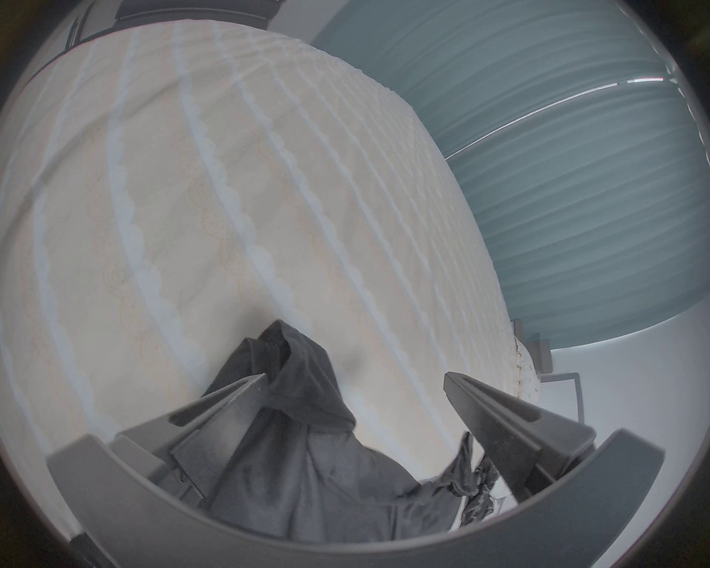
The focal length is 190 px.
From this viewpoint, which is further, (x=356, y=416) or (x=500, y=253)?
(x=500, y=253)

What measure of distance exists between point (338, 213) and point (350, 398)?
0.605 feet

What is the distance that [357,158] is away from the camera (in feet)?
0.842

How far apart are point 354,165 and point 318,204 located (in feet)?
0.372

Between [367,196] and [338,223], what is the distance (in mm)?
83

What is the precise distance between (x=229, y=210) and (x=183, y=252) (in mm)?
47

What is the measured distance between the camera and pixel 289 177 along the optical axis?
0.168 m

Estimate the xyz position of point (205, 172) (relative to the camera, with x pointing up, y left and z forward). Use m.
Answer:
(0.088, 0.118, 0.114)

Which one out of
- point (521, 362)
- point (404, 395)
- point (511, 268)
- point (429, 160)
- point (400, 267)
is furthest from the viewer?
point (511, 268)

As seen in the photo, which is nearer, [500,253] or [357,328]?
[357,328]

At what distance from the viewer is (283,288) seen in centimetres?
14.2

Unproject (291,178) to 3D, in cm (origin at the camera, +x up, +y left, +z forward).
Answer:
(10.4, 6.2, 17.0)

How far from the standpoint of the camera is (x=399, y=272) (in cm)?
25.0

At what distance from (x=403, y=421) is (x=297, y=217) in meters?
0.247

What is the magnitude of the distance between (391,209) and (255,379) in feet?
0.905

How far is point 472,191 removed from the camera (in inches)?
41.88

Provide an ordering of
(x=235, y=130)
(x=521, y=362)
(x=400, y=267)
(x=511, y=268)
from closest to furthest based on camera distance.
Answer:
(x=235, y=130) < (x=400, y=267) < (x=521, y=362) < (x=511, y=268)

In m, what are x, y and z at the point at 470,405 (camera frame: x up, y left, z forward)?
(-0.051, -0.048, 0.064)

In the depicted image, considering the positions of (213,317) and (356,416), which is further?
(356,416)

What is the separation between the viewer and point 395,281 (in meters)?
0.239

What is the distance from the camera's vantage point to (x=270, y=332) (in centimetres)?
12.3

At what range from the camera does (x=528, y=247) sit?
0.986m

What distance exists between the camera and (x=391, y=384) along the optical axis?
191 millimetres
